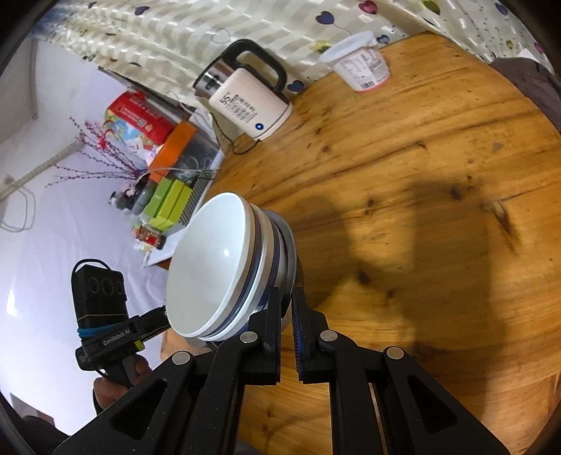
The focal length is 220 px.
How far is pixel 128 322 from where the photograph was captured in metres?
0.143

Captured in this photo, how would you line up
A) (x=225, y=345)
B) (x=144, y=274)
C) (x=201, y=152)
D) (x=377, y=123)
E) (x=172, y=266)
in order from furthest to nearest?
(x=144, y=274), (x=201, y=152), (x=377, y=123), (x=172, y=266), (x=225, y=345)

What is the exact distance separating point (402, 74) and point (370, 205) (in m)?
0.277

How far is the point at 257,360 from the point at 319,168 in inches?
10.65

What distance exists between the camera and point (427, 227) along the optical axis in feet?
0.493

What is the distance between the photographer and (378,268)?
0.171 meters

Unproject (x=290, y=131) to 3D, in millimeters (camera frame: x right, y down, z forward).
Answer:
(23, -227, 422)

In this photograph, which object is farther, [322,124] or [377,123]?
[322,124]

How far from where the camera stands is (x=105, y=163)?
827 mm

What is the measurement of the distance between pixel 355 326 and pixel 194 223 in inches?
6.57

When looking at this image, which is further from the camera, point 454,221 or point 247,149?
point 247,149

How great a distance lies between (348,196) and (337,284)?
10.1 cm

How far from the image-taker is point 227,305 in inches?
4.33

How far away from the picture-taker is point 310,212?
265 millimetres

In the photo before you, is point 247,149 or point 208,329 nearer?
point 208,329

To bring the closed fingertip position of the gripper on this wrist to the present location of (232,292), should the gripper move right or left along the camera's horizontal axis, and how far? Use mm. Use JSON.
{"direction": "left", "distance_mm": 26}

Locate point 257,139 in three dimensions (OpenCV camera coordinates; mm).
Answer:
(-59, -257, 523)

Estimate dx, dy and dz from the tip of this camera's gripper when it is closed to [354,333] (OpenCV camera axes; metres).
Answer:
(0.061, 0.044, 0.030)

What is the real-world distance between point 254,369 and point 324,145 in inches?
12.55

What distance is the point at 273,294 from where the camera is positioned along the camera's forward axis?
0.357 feet

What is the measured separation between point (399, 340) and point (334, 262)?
0.331 feet

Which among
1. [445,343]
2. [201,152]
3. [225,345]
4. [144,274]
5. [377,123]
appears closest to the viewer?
[225,345]

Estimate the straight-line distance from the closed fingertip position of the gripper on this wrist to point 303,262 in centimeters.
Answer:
11.2

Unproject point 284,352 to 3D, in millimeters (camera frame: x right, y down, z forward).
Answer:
(5, 119, 199)

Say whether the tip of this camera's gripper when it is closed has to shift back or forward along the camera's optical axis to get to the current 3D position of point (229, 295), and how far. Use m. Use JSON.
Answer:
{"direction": "back", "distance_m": 0.019}

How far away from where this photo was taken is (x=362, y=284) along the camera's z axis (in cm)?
17.6

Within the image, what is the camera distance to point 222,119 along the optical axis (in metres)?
0.651
